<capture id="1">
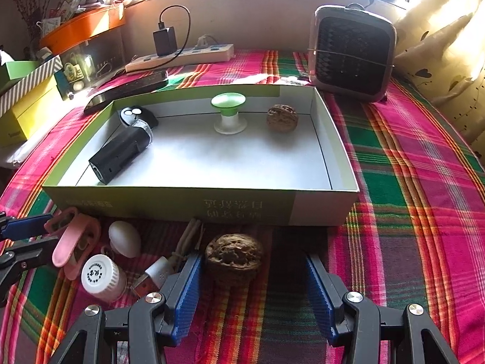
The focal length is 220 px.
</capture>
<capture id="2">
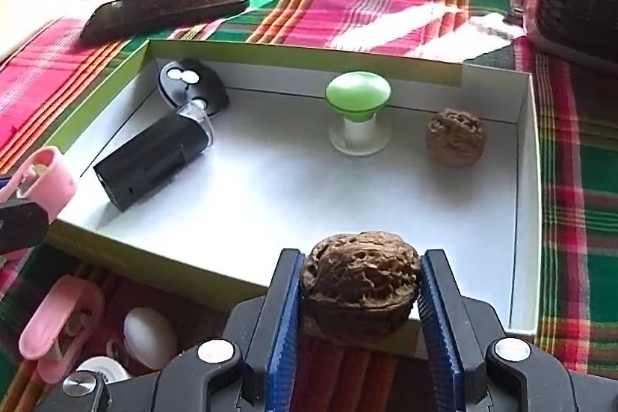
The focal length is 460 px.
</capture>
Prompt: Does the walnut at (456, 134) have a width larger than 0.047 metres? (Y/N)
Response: N.

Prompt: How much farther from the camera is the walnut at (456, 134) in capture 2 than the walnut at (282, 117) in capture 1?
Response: 0.030 metres.

